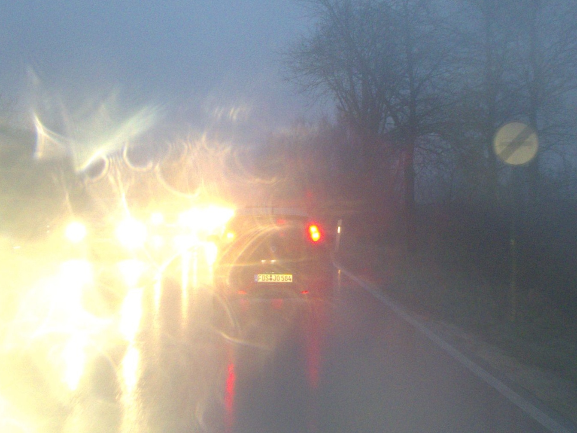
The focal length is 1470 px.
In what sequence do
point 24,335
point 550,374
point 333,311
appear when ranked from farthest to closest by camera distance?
1. point 333,311
2. point 24,335
3. point 550,374

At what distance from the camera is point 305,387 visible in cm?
1919

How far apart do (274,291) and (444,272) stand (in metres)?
2.24

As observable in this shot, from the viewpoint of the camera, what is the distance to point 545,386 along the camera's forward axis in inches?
500

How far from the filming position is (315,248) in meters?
19.3

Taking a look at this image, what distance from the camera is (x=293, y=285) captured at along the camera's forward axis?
19.3m

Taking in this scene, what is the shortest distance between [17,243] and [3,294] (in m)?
0.64

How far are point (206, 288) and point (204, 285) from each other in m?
0.10

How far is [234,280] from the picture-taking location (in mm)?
19457

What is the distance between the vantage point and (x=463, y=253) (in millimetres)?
19210

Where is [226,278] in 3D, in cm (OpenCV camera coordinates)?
(-82, 80, 1918)

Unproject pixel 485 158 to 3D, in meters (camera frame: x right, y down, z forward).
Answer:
(2.56, -0.75, 19.13)

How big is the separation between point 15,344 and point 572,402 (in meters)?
7.41

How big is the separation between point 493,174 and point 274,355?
12.1 ft

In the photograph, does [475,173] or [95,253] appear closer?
[475,173]

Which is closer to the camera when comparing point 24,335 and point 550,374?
point 550,374

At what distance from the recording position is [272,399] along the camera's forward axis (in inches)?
755

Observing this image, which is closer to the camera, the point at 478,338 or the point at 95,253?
the point at 478,338

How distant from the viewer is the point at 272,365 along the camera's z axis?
19.2m

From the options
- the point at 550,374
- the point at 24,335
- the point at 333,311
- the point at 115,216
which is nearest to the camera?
the point at 550,374

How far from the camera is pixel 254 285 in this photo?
63.1ft

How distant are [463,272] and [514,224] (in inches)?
35.9

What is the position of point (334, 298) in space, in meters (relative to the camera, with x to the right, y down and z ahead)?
(0.60, 1.06, 19.13)
